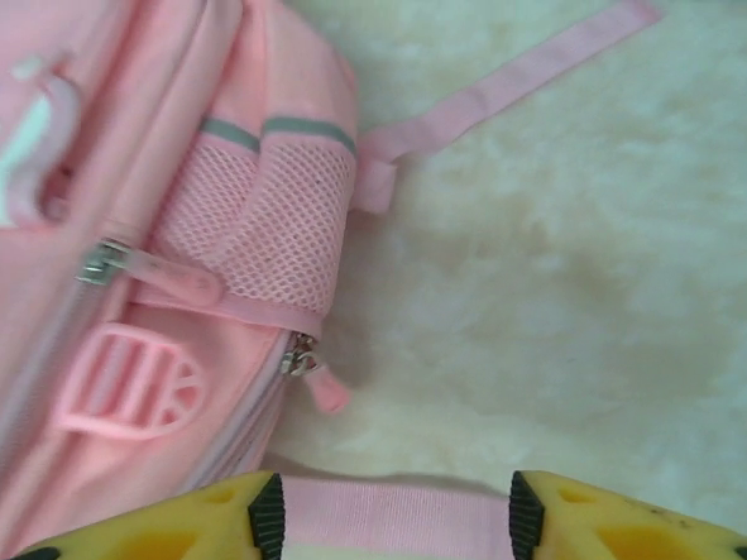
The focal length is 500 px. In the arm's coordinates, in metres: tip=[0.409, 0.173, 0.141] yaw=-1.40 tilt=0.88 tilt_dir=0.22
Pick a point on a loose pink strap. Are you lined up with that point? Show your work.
Loose pink strap: at (394, 520)
Going straight down, the gripper lands at: (415, 519)
Error right in the picture ≈ -0.008 m
Error up in the picture ≈ -0.001 m
Picture right, in the arm's axes = (cos(yaw), sin(yaw)) = (cos(-1.40), sin(-1.40)) = (0.170, -0.985)
Picture up, in the arm's axes = (-sin(yaw), cos(yaw)) = (0.985, 0.170)
Move = error right * picture right + error up * picture up = -0.008 * (0.170, -0.985) + (-0.001) * (0.985, 0.170) = (-0.002, 0.008) m
New position = tip + move = (0.409, 0.173) + (-0.002, 0.008) = (0.407, 0.181) m
Distance to move = sqrt((-0.002)^2 + 0.008^2) = 0.008 m
Lined up (within 0.02 m)? 0.008 < 0.02, so yes
